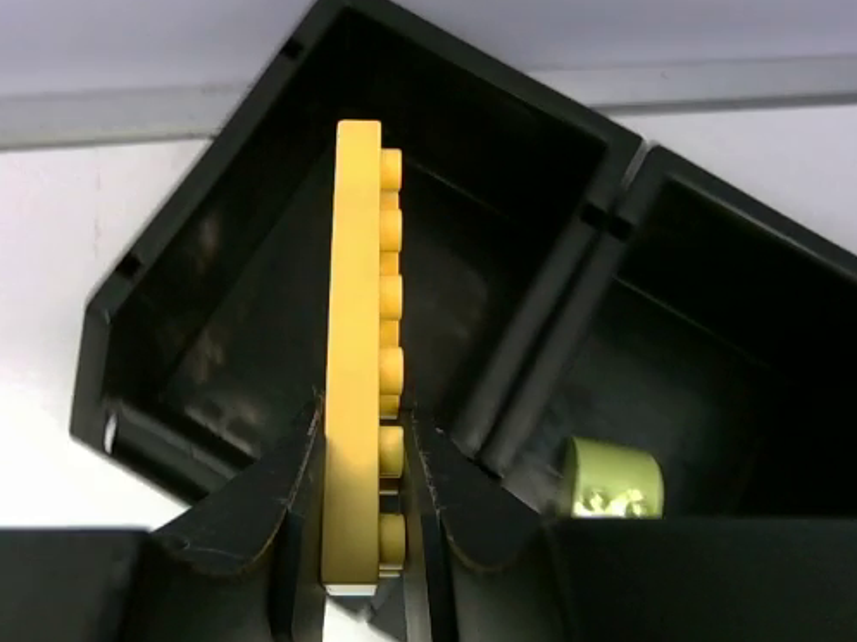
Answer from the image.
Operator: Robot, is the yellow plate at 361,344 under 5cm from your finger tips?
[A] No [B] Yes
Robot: [B]
